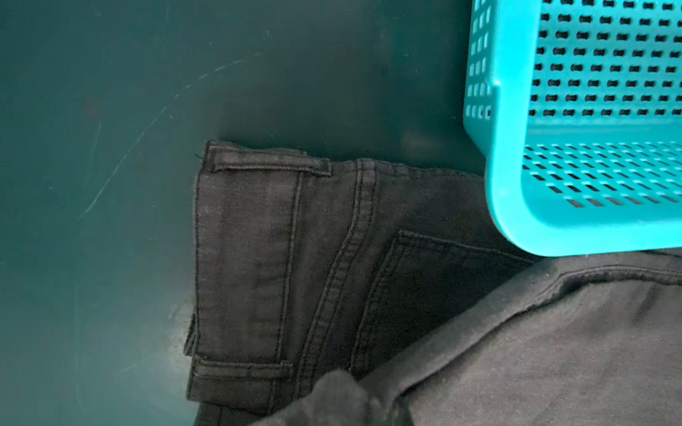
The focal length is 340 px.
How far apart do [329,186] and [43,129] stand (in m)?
0.158

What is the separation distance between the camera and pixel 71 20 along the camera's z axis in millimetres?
189

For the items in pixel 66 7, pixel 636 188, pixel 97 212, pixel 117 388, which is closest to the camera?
pixel 636 188

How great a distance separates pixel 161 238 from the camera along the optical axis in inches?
8.64

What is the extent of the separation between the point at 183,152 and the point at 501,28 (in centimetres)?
17.7

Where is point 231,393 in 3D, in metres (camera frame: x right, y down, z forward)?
(-0.077, 0.120, 0.239)

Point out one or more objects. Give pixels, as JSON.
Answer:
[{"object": "pants", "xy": [568, 351]}]

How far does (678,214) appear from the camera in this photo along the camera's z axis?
144mm

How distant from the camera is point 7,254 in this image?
214 millimetres

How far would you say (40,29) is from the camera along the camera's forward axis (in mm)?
189

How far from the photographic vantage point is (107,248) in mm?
218

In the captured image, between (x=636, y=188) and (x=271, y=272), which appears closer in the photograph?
(x=636, y=188)

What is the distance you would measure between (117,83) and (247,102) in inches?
2.64

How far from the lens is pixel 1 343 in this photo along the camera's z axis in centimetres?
22.7

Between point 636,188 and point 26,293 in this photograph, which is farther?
point 26,293

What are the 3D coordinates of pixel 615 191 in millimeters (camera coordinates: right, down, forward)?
(142, -10, 161)

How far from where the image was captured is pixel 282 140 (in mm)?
211

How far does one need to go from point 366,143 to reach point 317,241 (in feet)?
0.222
